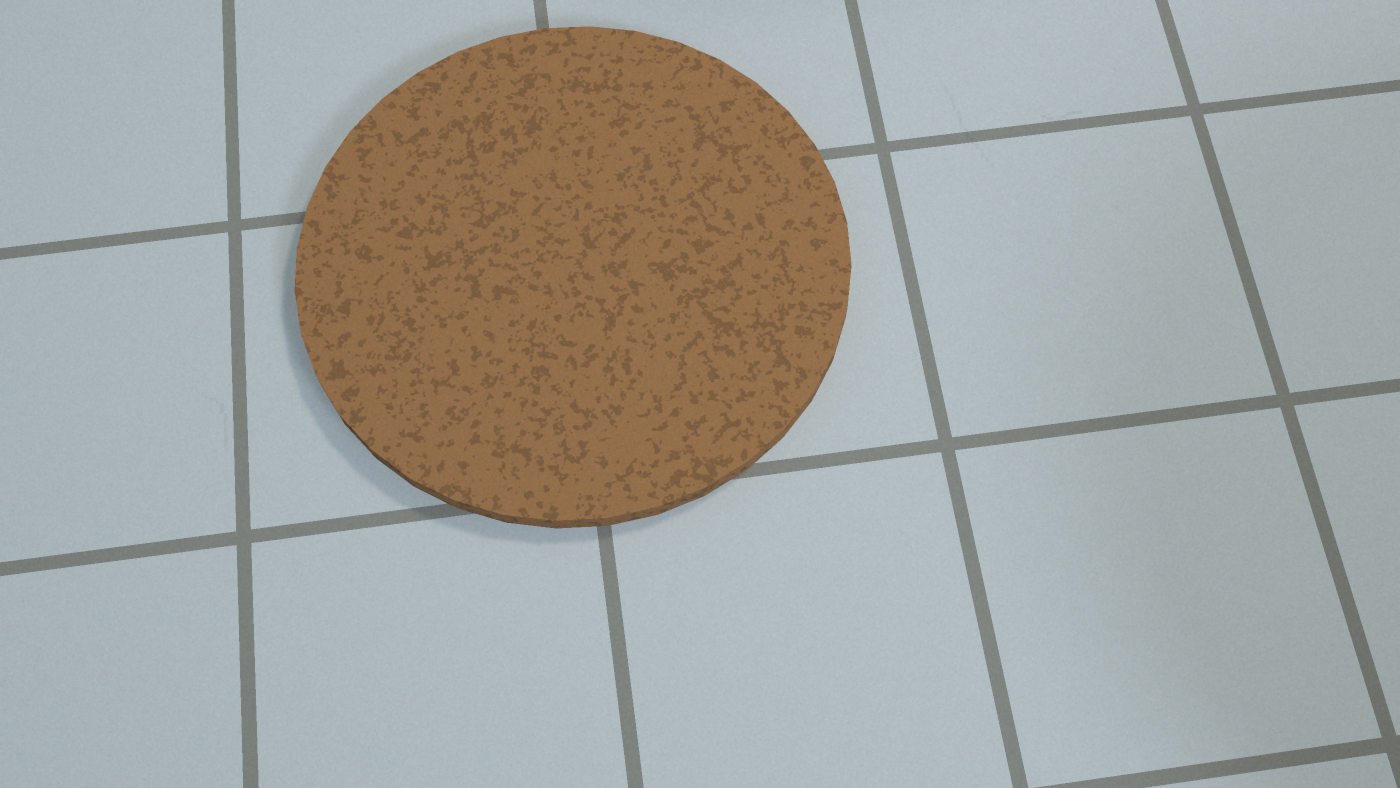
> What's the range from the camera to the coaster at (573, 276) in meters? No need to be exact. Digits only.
0.27
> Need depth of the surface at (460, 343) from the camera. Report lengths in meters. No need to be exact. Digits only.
0.27
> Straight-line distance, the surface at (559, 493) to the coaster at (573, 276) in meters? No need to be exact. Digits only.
0.04
